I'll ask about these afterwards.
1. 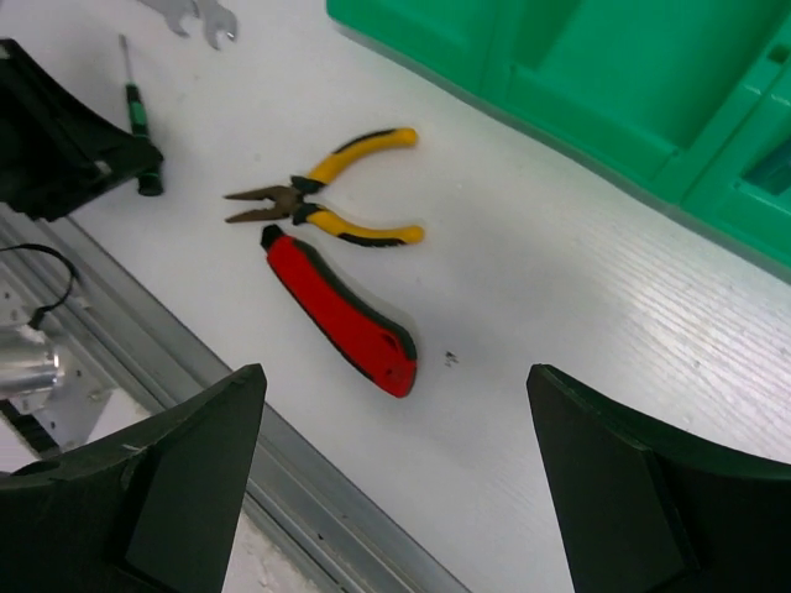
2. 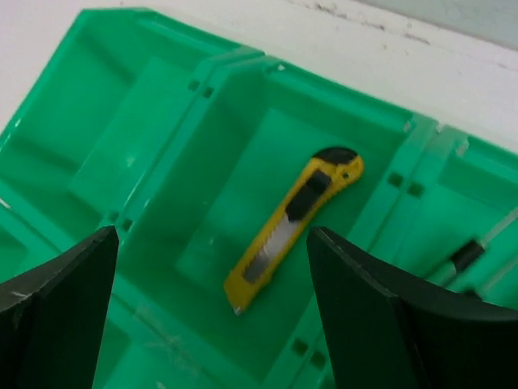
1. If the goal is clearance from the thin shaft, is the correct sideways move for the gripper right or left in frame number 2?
left
